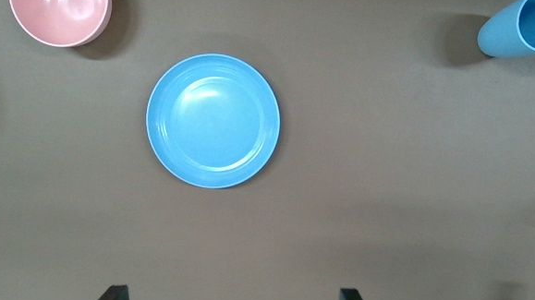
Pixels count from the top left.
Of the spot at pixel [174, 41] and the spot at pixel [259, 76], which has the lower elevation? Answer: The spot at pixel [174, 41].
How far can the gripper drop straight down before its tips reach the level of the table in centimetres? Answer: 40.6 centimetres.
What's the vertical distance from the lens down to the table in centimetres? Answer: 55.9 centimetres.
